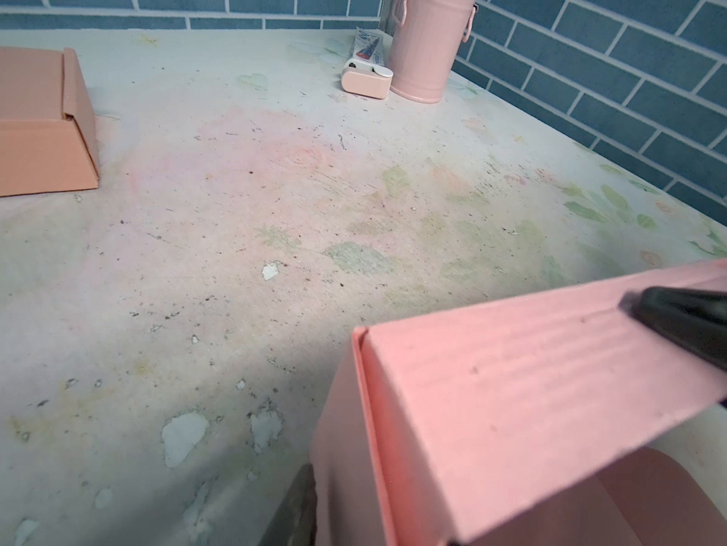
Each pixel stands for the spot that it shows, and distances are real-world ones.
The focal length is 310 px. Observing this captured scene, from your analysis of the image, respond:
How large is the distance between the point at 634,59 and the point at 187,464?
71.5cm

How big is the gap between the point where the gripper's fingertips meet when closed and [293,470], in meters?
0.060

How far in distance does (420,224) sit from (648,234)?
29.7cm

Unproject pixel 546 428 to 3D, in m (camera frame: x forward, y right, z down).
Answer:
(0.061, 0.037, 0.030)

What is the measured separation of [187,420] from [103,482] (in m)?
0.035

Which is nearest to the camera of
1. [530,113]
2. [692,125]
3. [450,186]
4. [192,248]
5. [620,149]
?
[192,248]

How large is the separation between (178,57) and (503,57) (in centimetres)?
55.4

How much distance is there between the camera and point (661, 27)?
1.536ft

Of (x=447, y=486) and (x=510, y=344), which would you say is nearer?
(x=447, y=486)

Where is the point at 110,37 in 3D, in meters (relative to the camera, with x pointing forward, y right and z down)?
(0.373, -0.295, -0.255)

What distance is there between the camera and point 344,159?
0.317m

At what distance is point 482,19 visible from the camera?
61.8 cm

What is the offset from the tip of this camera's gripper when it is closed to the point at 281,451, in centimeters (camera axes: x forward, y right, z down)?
(4.9, -3.6, 2.0)

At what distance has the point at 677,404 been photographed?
0.231 feet

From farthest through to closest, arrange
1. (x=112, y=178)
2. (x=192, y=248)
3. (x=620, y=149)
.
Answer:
(x=620, y=149) → (x=112, y=178) → (x=192, y=248)

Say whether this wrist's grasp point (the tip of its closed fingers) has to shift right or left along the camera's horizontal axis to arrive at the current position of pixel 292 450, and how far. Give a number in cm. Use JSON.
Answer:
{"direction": "left", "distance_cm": 3.1}

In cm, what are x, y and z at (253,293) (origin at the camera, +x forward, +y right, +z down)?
(19.1, -7.0, 1.3)

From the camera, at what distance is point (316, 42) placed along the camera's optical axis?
20.92 inches

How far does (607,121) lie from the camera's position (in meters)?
0.541

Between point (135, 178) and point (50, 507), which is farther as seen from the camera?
point (135, 178)

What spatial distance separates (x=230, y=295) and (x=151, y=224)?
0.078m

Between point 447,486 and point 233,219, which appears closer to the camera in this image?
point 447,486

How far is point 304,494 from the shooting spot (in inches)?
2.94

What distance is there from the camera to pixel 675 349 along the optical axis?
0.276 ft

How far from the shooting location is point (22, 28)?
36.4 centimetres

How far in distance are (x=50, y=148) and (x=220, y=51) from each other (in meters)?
0.304

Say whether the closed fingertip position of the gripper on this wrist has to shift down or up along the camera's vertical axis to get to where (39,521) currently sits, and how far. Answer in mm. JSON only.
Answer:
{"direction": "down", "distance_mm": 29}
